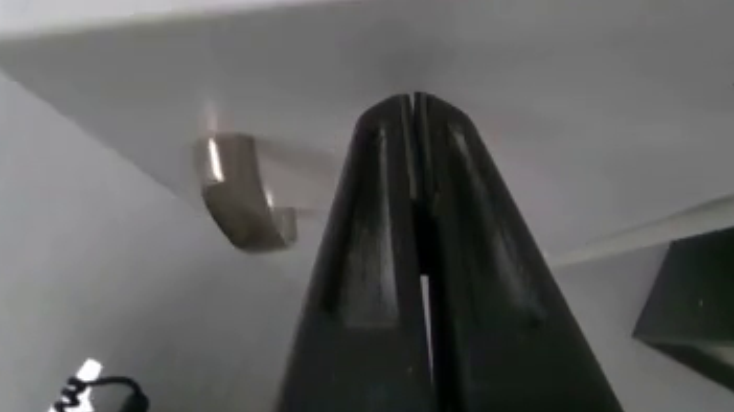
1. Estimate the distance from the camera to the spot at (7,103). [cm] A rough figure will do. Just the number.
86
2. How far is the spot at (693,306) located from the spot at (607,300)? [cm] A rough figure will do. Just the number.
16
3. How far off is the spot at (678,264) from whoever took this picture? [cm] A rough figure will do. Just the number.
84
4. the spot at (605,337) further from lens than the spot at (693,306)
yes
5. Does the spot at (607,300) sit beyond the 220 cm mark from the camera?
no
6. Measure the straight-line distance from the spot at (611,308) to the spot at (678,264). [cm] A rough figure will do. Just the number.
11
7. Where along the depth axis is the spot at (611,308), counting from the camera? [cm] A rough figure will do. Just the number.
90
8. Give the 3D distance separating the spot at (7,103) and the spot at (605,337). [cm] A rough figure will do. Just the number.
83
